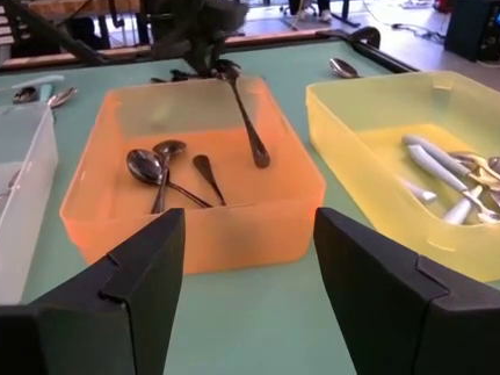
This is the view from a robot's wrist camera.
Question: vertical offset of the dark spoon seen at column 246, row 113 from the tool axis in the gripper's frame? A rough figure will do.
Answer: down 4 centimeters

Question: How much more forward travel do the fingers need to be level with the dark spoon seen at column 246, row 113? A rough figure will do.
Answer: 34 centimeters

